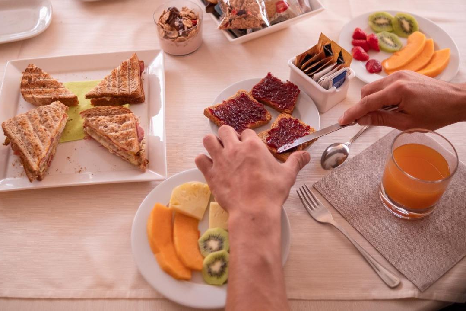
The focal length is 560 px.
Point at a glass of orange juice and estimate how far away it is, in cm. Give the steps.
Position in the image: (416, 172)
Endpoints: (398, 216), (434, 133)
Span in the image = √((434 − 398)² + (216 − 133)²) = 90 px
True span ≈ 11.5 cm
Distance = focal length × true span / span in the image = 560 × 11.5 / 90 = 71.6 cm
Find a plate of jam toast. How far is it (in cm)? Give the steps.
Position in the image: (266, 111)
Endpoints: (213, 102), (320, 121)
Span in the image = √((320 − 213)² + (121 − 102)²) = 109 px
True span ≈ 16.3 cm
Distance = focal length × true span / span in the image = 560 × 16.3 / 109 = 83.7 cm
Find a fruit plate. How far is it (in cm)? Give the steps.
Position in the image: (382, 56)
Endpoints: (337, 42), (458, 50)
Span in the image = √((458 − 337)² + (50 − 42)²) = 121 px
True span ≈ 20.2 cm
Distance = focal length × true span / span in the image = 560 × 20.2 / 121 = 93.5 cm
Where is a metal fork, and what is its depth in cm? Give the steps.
Position in the image: (328, 218)
Endpoints: (299, 189), (396, 285)
Span in the image = √((396 − 299)² + (285 − 189)²) = 136 px
True span ≈ 18.0 cm
Distance = focal length × true span / span in the image = 560 × 18.0 / 136 = 74.1 cm
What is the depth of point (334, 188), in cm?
76.5
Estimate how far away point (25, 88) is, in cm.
88.1
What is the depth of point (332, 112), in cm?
86.6
